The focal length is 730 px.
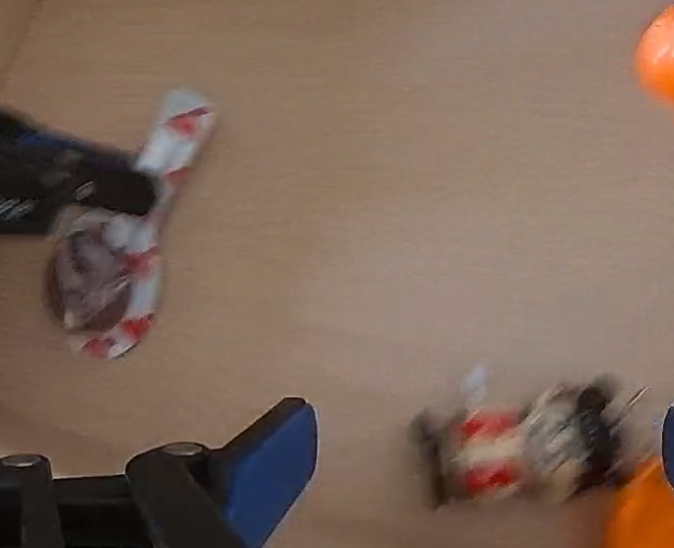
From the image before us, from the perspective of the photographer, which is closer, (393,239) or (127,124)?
(393,239)

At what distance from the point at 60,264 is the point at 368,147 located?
14.1 cm

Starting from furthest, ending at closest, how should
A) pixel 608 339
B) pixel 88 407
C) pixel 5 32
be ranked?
pixel 5 32 > pixel 88 407 > pixel 608 339

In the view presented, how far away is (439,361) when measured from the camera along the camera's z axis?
0.26 m

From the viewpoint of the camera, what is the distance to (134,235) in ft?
0.97

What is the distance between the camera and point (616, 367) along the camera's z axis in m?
0.24

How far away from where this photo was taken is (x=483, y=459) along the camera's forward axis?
23.6cm

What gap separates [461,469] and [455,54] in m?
0.16

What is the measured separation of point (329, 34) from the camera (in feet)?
1.00

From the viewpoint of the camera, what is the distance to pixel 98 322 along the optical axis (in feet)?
0.97

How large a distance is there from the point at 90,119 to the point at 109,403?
12.9cm

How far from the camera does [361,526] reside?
0.25 m

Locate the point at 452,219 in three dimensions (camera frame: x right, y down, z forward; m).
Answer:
(0.043, -0.020, 0.272)

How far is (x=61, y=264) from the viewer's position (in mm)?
304

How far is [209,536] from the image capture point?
7.6 centimetres

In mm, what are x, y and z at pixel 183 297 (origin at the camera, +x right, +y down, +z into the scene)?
(-61, 9, 289)

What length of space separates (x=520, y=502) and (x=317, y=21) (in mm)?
214

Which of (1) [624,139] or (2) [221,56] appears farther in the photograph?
(2) [221,56]

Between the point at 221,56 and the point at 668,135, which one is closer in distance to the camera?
the point at 668,135

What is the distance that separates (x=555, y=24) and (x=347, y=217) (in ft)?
0.39

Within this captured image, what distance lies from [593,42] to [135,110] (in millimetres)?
202

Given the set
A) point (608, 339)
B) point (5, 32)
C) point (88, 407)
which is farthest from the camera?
point (5, 32)

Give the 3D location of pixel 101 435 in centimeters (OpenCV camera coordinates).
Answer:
(-9.7, 6.4, 28.2)
